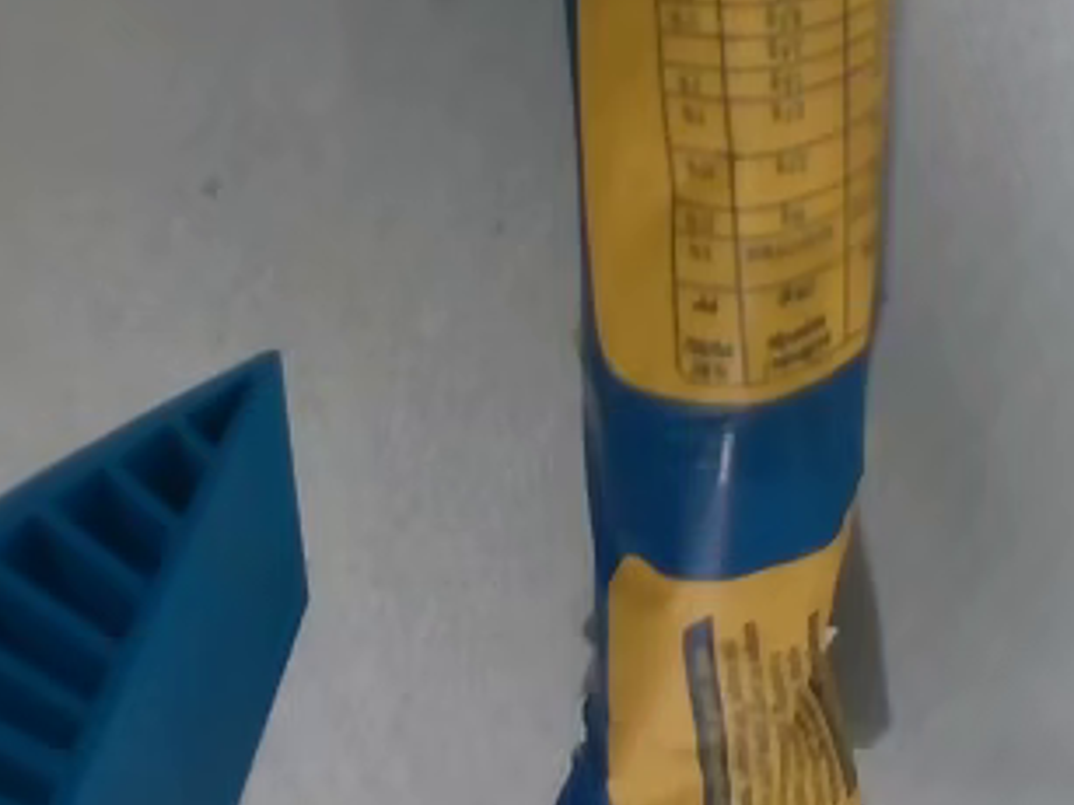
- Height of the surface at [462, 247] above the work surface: 0 inches.
